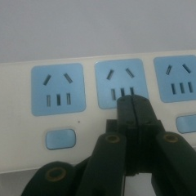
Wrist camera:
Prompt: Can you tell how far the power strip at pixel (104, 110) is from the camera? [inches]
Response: around 4.5 in

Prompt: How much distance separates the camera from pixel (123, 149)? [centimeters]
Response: around 6.5 cm

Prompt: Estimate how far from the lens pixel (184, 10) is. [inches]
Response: around 6.7 in

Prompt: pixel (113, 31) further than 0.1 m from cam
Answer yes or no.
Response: yes

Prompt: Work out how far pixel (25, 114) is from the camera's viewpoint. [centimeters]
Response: around 11.5 cm

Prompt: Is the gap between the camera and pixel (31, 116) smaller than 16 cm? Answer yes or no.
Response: yes

